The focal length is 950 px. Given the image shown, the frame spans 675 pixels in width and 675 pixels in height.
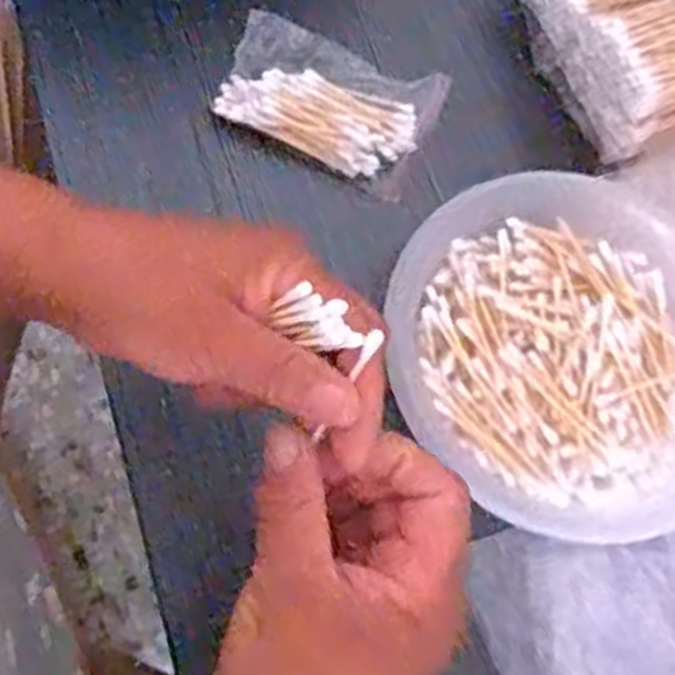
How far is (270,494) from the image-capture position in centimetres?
34.5

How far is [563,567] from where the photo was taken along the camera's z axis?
506 mm

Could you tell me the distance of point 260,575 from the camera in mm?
339

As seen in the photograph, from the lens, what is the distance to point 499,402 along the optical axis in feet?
1.560

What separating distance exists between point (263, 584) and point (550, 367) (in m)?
0.201

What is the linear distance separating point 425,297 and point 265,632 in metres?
0.192

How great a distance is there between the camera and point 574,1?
52.7 centimetres

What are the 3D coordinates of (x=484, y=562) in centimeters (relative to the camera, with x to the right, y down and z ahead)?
(6.7, 10.6, 50.8)

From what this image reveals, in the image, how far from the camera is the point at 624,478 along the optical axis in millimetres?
474

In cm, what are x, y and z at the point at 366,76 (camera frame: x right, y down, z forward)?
(1.5, -14.4, 51.8)

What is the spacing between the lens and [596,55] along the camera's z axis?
1.680 feet

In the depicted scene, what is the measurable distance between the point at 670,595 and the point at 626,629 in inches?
1.02

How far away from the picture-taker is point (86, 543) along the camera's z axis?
935 millimetres

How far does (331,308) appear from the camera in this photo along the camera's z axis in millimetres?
327

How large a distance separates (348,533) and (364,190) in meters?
0.230

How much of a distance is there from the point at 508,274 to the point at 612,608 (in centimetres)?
16.2

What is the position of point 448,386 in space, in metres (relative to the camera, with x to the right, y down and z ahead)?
(0.050, 0.021, 0.478)
